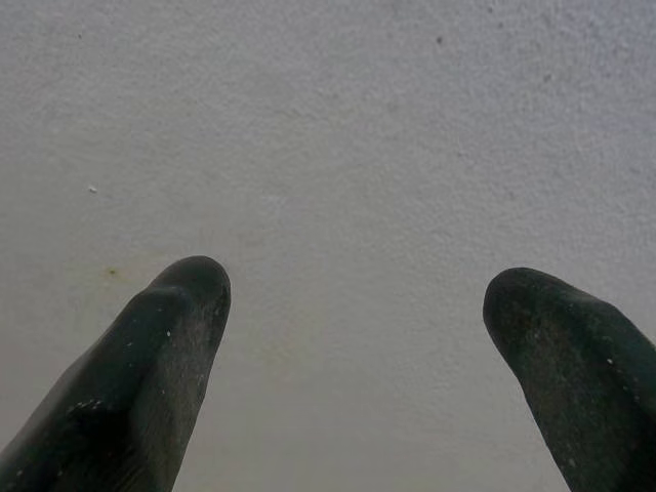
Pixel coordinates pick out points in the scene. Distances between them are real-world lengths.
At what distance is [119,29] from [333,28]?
98mm

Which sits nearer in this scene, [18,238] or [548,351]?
[548,351]

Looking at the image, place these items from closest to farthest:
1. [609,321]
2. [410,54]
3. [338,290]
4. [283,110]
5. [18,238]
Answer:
[609,321] < [410,54] < [283,110] < [338,290] < [18,238]

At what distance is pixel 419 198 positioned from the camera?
0.196m

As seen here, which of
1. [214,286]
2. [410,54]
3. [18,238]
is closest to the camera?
[214,286]

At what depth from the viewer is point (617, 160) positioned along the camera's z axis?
0.169 meters

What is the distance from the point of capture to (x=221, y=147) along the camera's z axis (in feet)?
0.669

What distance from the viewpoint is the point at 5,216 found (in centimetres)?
26.2

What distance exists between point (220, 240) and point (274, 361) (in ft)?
0.311

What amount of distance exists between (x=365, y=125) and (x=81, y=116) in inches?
5.79

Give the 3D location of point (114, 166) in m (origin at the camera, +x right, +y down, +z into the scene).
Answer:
(-0.118, -0.043, 0.223)

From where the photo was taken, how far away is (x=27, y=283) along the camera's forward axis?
0.292 meters

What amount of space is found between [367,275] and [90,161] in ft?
0.537

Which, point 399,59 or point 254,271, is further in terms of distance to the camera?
point 254,271

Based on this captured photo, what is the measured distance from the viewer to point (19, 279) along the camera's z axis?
29.2 cm

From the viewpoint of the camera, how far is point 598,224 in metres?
0.184

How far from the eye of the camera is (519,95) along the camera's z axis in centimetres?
16.5

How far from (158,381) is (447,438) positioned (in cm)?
26.4

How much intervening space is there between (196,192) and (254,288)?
2.59 inches

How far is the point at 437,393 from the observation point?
260 mm

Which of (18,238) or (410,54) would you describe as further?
(18,238)

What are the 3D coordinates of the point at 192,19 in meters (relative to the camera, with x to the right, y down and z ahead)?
(-0.059, -0.097, 0.176)

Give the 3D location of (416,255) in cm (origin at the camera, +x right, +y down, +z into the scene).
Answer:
(4.4, 0.5, 21.2)
